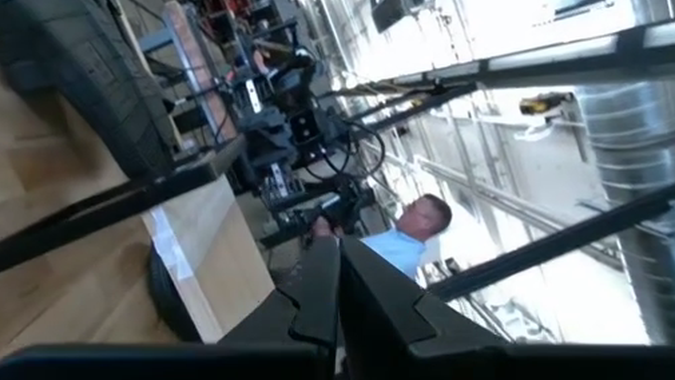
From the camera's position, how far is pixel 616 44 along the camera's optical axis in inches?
60.90

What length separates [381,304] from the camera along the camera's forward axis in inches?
2.80

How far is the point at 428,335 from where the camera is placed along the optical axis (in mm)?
62

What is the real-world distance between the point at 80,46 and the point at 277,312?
1.457ft

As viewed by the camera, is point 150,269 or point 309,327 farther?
point 150,269

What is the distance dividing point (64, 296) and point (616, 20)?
2267 mm

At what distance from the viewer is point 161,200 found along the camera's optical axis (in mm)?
219

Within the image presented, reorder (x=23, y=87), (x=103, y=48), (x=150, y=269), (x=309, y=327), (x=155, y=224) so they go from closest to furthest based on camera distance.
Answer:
(x=309, y=327)
(x=155, y=224)
(x=23, y=87)
(x=103, y=48)
(x=150, y=269)

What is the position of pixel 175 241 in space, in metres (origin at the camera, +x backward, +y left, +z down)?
(-0.231, 0.089, 0.028)

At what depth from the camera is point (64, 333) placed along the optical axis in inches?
13.00

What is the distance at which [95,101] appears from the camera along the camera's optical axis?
395mm

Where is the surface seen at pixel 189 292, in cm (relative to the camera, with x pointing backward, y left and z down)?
(-23.2, 8.1, 5.6)

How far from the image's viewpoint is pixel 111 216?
0.700 feet

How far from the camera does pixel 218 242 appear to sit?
30.7 cm

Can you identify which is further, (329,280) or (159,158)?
(159,158)

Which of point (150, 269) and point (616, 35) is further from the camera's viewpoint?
point (616, 35)

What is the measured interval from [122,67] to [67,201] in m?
0.172

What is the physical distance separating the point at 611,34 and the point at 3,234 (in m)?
1.880

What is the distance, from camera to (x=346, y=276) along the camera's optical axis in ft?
0.288

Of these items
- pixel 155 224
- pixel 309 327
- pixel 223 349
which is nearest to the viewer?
pixel 223 349

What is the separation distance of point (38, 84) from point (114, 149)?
0.088 m

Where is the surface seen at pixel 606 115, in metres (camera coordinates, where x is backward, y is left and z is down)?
(-2.100, -1.249, -0.347)

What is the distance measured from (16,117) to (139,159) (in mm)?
115
